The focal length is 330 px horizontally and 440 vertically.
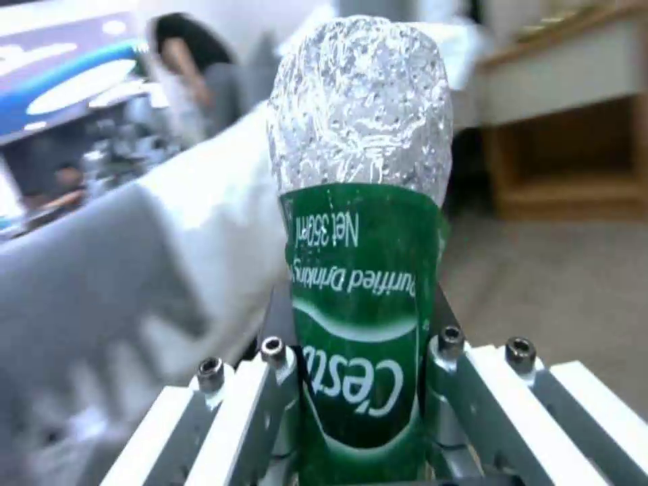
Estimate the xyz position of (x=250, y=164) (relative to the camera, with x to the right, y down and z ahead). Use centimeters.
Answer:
(-14.1, -10.8, 64.1)

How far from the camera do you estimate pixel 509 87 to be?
1021 mm

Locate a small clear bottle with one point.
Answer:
(365, 304)

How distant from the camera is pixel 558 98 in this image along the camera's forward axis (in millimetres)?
942

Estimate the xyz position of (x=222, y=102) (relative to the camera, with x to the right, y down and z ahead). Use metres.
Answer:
(-0.557, -0.565, 1.838)

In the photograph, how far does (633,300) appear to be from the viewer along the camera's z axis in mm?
726

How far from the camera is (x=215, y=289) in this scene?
572 mm

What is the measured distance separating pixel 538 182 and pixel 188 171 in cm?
116.4

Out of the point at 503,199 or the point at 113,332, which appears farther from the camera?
the point at 503,199

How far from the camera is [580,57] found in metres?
0.875

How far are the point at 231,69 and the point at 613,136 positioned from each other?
1.735 meters

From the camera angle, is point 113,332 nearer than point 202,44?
Yes

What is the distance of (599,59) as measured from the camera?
85.2cm

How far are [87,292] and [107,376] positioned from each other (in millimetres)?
96

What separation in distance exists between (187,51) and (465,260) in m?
1.737

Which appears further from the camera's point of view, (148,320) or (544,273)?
(544,273)

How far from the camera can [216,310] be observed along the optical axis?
572 mm

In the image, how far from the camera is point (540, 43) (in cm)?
92.5
